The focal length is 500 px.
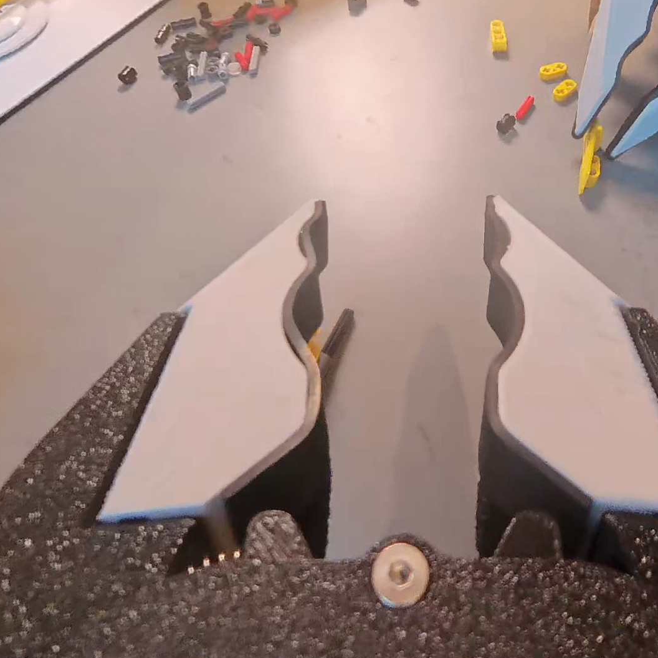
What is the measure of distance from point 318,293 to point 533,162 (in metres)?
0.164

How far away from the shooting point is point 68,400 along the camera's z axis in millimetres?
214

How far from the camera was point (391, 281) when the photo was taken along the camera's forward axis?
0.208m

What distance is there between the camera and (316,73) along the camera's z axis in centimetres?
28.1

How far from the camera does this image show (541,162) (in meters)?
0.220

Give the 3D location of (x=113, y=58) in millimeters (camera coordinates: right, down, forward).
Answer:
(-132, -172, 321)

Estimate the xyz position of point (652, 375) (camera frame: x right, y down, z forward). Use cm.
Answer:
(5.2, 0.7, 7.4)

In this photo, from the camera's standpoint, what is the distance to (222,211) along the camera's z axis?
24.4cm

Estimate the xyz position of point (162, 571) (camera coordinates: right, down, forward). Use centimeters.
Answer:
(-1.7, 2.6, 6.4)

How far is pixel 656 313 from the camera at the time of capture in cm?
17.6

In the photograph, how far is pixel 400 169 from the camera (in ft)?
0.770

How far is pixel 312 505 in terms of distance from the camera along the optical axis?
17.4 centimetres

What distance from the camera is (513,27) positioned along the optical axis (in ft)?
0.886
